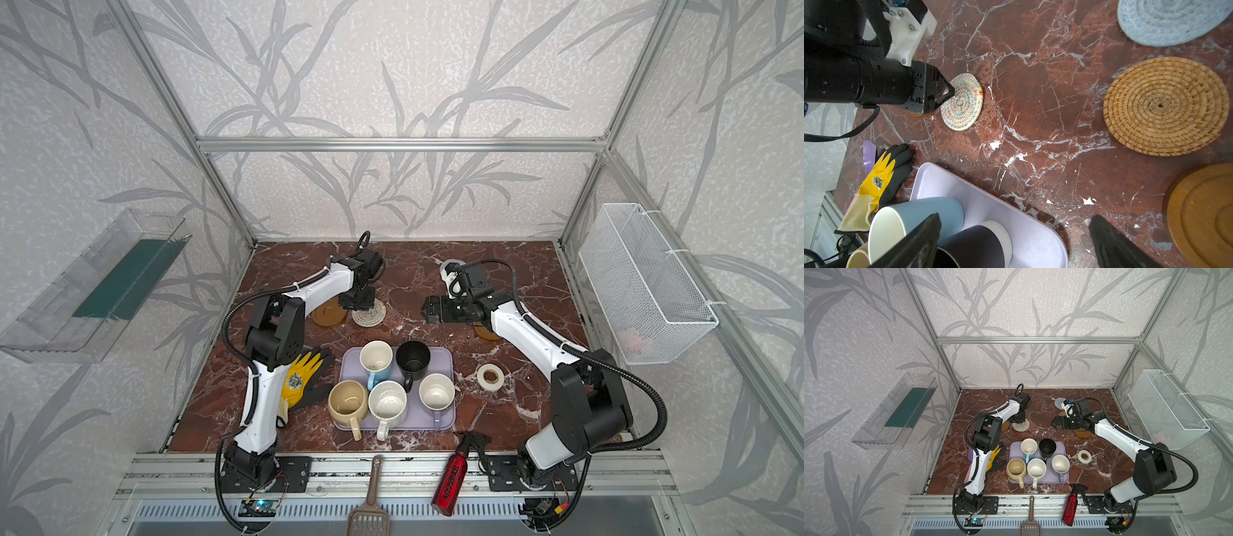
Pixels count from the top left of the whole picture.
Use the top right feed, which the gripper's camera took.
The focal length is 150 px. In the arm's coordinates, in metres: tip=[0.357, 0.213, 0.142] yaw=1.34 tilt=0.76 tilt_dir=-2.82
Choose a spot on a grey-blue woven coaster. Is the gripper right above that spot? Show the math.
Grey-blue woven coaster: pixel (1166, 20)
Spot straight below the gripper: (1053, 187)
Error right in the picture ≈ 0.139 m
Error up in the picture ≈ 0.185 m
Picture right, in the arm's axes = (cos(yaw), sin(yaw)) = (cos(1.34), sin(1.34)) = (0.229, 0.973)
Picture up, in the arm's axes = (-sin(yaw), cos(yaw)) = (-0.973, 0.229)
Move = error right × picture right + error up × picture up = 0.139 × (0.229, 0.973) + 0.185 × (-0.973, 0.229) = (-0.148, 0.178) m
New position = tip + move = (0.357, 0.213) + (-0.148, 0.178) = (0.209, 0.391) m
Distance to move = √((-0.148)² + 0.178²) = 0.231 m
Lined up (within 0.02 m)? 0.231 ≥ 0.02, so no
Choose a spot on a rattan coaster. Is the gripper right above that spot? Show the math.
Rattan coaster: pixel (1166, 105)
Spot straight below the gripper: (1053, 187)
Error right in the picture ≈ 0.129 m
Error up in the picture ≈ 0.091 m
Picture right, in the arm's axes = (cos(yaw), sin(yaw)) = (cos(1.34), sin(1.34)) = (0.229, 0.973)
Picture up, in the arm's axes = (-sin(yaw), cos(yaw)) = (-0.973, 0.229)
Move = error right × picture right + error up × picture up = 0.129 × (0.229, 0.973) + 0.091 × (-0.973, 0.229) = (-0.059, 0.146) m
New position = tip + move = (0.357, 0.213) + (-0.059, 0.146) = (0.298, 0.359) m
Distance to move = √((-0.059)² + 0.146²) = 0.157 m
Lined up (within 0.02 m)? 0.157 ≥ 0.02, so no
